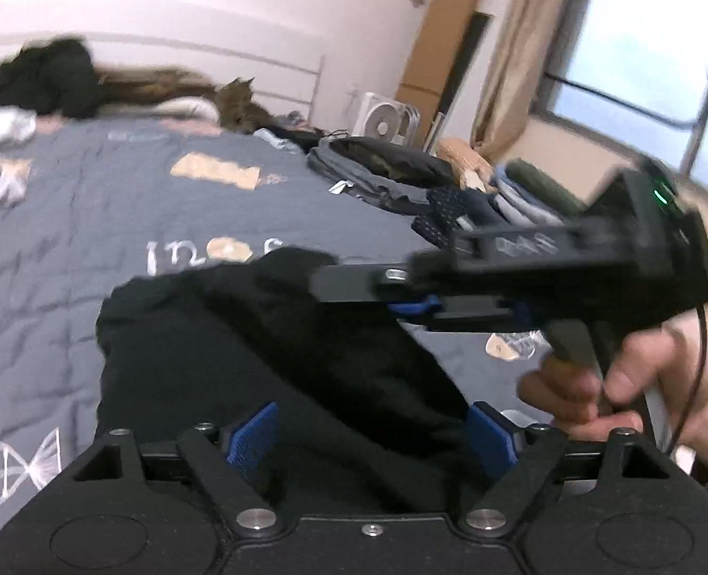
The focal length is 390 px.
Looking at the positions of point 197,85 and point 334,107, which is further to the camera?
point 334,107

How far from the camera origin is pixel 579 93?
1.527 m

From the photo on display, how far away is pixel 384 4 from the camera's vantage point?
5.779ft

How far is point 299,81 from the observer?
5.673 feet

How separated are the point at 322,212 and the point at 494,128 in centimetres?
125.7

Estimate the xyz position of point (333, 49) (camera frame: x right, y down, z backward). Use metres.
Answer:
(-0.121, -1.236, -1.762)

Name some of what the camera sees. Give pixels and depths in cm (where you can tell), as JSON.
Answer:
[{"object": "cat", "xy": [241, 105], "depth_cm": 138.2}, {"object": "black garment", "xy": [278, 363]}, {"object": "grey quilt", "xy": [48, 280], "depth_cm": 29.2}]

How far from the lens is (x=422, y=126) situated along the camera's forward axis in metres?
1.954

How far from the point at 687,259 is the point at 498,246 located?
0.088m

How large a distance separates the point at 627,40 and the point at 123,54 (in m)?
2.295

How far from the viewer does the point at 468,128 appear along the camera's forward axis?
1.796m

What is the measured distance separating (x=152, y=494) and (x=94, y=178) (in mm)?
681

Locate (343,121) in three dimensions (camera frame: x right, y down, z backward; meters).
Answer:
(-0.067, -0.917, -2.025)

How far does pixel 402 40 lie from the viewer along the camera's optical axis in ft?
6.405

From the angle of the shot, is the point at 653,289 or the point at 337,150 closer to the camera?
the point at 653,289

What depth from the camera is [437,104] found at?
6.176ft

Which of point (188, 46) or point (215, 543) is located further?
point (188, 46)

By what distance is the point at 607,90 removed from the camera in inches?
56.50
